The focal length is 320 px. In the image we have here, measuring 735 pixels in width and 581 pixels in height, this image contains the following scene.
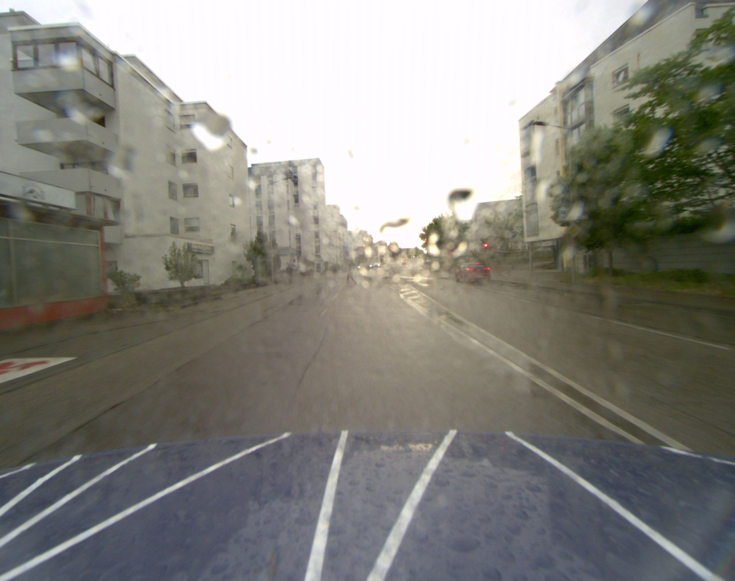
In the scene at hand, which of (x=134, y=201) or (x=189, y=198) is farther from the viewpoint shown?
(x=189, y=198)

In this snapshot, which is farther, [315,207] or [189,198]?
[315,207]

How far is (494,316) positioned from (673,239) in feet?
41.7

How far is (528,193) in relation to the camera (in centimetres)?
3211

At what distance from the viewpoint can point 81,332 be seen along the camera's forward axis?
8.00m

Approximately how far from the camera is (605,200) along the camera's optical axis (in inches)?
730

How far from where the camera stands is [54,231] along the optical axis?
9112 millimetres

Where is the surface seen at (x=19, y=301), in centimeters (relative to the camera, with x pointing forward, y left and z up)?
(818, 964, -31)

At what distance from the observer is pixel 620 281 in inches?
661

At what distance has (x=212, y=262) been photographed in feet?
79.1

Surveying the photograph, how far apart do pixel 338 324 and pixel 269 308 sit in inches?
182

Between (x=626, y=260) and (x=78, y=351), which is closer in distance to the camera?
(x=78, y=351)

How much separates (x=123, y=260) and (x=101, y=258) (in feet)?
29.6

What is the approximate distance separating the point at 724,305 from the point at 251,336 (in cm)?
1393

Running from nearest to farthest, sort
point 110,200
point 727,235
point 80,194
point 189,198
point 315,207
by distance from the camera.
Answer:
point 727,235 → point 80,194 → point 110,200 → point 189,198 → point 315,207

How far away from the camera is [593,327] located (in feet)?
27.0

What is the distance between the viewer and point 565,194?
18.2 meters

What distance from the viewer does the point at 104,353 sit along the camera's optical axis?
619 centimetres

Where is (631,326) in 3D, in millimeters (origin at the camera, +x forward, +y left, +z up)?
(8231, -6254, -834)

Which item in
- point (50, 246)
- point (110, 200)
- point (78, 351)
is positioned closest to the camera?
point (78, 351)

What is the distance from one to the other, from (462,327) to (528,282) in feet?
53.5

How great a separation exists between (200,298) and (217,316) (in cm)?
350

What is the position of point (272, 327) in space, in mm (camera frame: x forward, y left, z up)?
(8749, 2666, -1013)
